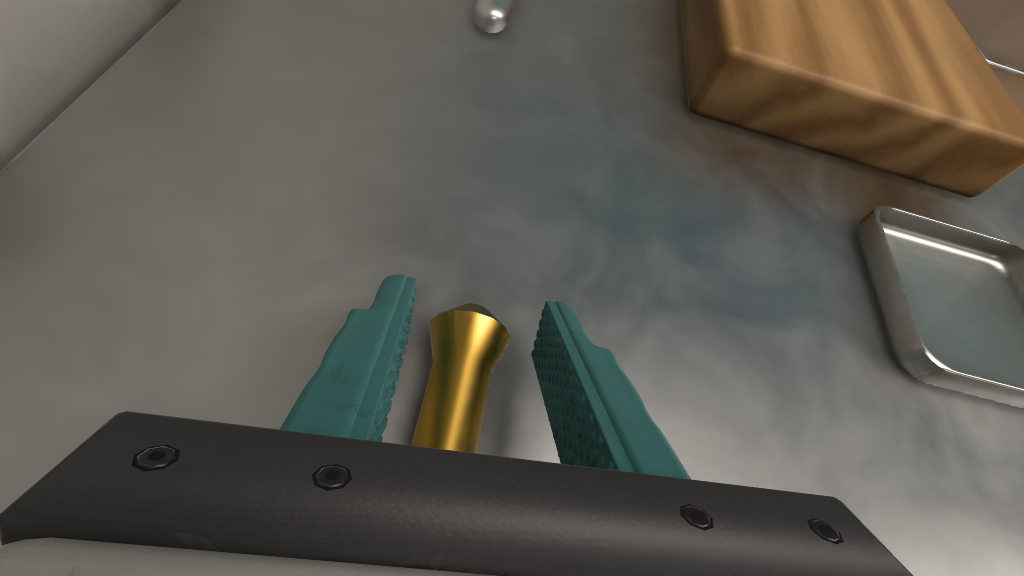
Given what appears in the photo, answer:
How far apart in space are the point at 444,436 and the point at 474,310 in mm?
46

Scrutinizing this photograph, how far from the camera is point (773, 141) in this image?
13.30 inches

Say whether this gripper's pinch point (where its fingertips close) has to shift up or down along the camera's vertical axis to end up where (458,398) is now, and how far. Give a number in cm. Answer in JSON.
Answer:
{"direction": "down", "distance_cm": 2.5}

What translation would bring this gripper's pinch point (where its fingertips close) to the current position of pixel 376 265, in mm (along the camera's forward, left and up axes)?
(33, 46, 21)

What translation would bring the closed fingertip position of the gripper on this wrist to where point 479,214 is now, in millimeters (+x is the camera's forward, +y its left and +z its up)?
(61, 3, 48)

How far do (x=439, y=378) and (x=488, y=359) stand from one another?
0.062 feet

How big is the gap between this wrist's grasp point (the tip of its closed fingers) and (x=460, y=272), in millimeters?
46

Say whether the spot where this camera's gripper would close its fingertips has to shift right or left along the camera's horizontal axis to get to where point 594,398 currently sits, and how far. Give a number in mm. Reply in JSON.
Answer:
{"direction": "right", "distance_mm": 33}

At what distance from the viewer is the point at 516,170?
0.268m

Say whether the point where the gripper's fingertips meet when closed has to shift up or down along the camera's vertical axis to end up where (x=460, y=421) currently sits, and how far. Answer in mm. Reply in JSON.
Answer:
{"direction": "down", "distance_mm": 32}

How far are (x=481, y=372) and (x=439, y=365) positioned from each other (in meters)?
0.015

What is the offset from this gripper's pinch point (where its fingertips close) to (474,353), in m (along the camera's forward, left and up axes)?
(-0.009, 0.000, -0.012)

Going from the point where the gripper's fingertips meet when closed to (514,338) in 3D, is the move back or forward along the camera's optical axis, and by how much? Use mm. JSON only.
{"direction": "forward", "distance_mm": 29}

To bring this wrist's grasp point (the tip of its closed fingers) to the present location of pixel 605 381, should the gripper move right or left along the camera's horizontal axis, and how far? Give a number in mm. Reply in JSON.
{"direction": "right", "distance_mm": 37}

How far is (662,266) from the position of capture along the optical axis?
255 millimetres

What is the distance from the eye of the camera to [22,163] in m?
0.206

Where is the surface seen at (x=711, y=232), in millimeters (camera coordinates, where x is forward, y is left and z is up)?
(276, -110, 31)

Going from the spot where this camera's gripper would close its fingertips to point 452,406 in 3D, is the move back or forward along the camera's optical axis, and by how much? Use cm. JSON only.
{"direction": "back", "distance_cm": 2.1}

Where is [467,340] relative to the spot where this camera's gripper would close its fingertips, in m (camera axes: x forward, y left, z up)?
(-0.008, 0.003, -0.007)

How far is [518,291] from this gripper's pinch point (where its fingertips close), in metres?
0.046
